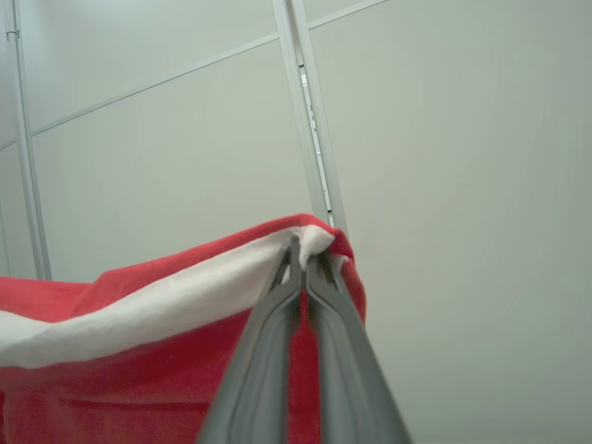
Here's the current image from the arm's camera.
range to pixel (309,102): 79.4 centimeters.
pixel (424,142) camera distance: 72.5 centimeters.
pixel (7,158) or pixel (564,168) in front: Pixel (564,168).
